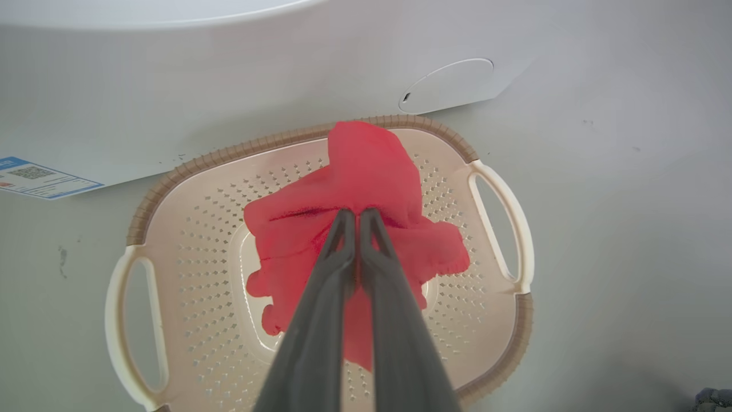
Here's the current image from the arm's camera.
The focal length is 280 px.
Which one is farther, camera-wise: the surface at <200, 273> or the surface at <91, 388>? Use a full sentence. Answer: Ranking the surface at <200, 273> and the surface at <91, 388> by depth, the farther comes out as the surface at <91, 388>.
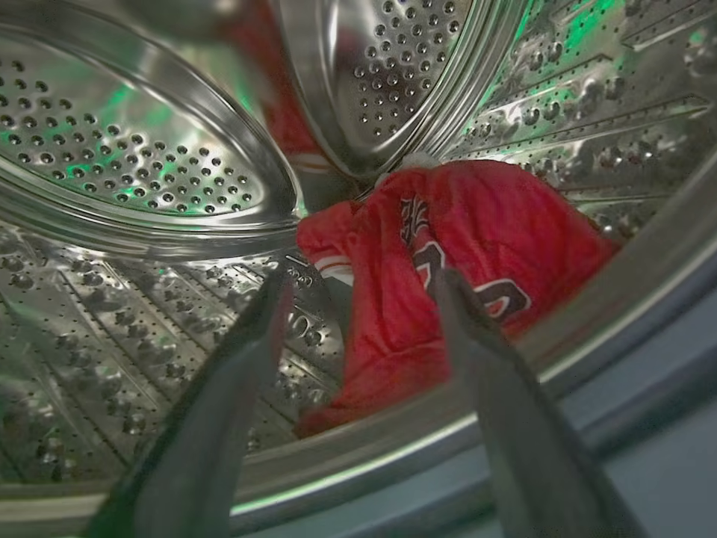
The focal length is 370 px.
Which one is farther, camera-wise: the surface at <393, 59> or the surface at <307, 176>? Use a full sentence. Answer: Ranking the surface at <393, 59> and the surface at <307, 176> by depth, the farther comes out as the surface at <307, 176>.
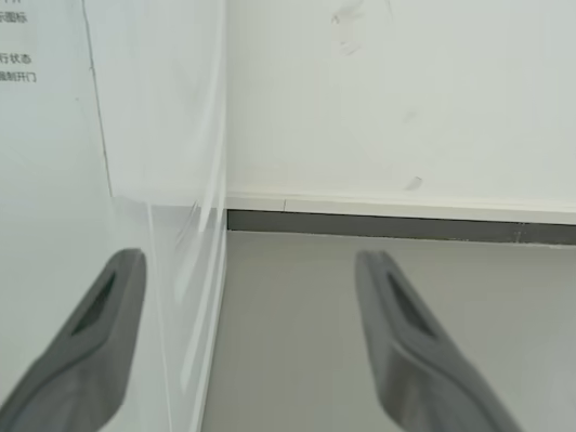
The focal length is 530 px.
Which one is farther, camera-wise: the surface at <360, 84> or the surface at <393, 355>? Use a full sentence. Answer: Ranking the surface at <360, 84> and the surface at <393, 355> by depth, the farther comes out as the surface at <360, 84>.
